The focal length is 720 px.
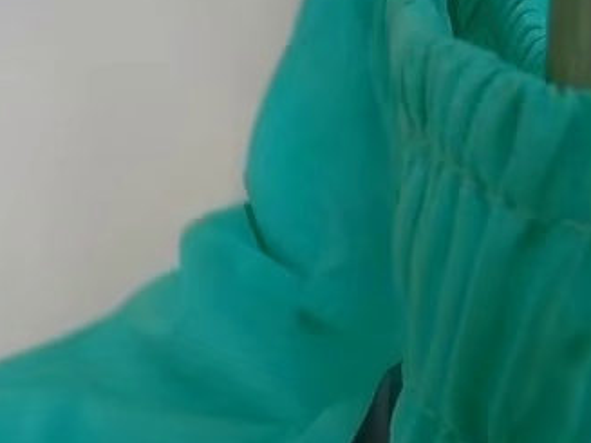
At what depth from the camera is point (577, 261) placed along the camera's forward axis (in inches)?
2.06

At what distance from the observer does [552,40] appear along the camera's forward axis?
0.179 ft

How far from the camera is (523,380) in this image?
53mm

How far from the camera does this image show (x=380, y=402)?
0.069 meters

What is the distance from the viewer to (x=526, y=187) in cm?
5.2

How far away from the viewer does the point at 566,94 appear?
5.1cm

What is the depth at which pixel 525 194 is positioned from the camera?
53 mm

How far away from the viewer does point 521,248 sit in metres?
0.053

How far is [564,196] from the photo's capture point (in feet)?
0.170
